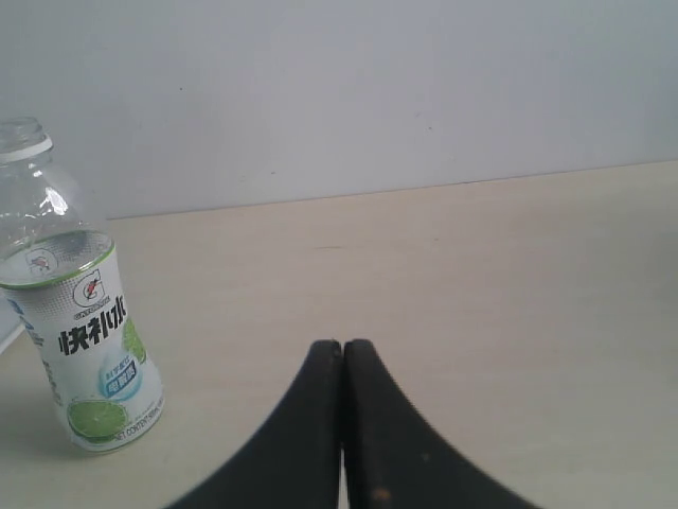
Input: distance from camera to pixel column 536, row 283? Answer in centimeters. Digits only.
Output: 50.0
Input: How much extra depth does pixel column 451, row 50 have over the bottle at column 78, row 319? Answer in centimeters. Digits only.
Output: 30.9
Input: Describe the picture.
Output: A clear plastic bottle with a white and green label stands at the left of a mostly empty table, with dark gripper fingers at the bottom and a plain wall behind.
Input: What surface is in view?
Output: A light wood-toned tabletop
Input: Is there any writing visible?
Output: Yes, there are Chinese characters on the bottle's label.
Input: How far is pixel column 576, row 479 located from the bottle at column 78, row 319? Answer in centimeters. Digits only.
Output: 31.7
